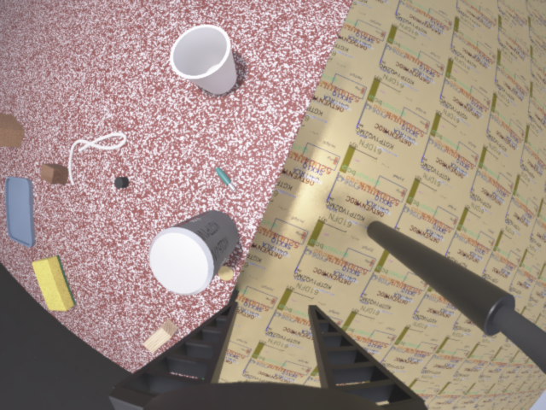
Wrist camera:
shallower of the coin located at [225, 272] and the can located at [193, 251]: the can
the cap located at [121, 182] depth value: 314mm
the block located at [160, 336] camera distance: 325mm
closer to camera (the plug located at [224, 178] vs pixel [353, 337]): the plug located at [224, 178]
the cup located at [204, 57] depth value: 274mm
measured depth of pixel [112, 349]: 374mm
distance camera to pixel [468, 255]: 1078mm
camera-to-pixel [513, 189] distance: 1014mm
